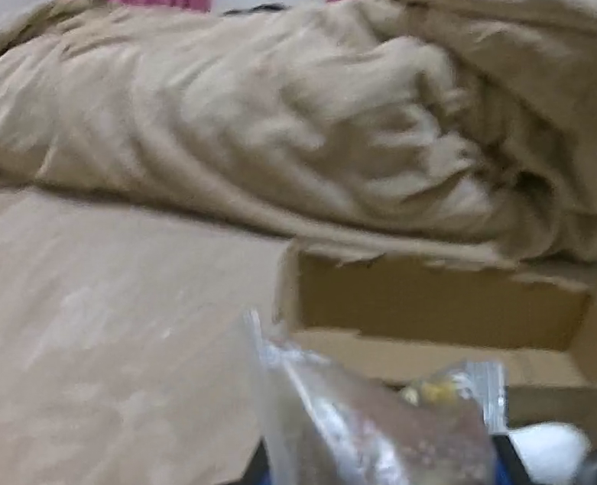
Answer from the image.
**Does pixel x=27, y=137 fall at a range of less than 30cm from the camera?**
no

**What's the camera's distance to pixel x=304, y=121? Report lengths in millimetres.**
464mm

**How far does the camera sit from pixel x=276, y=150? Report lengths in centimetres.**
46.5cm

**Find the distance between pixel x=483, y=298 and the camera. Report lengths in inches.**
13.0in

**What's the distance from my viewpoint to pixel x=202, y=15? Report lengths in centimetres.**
76.6cm

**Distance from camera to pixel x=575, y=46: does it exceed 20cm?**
yes

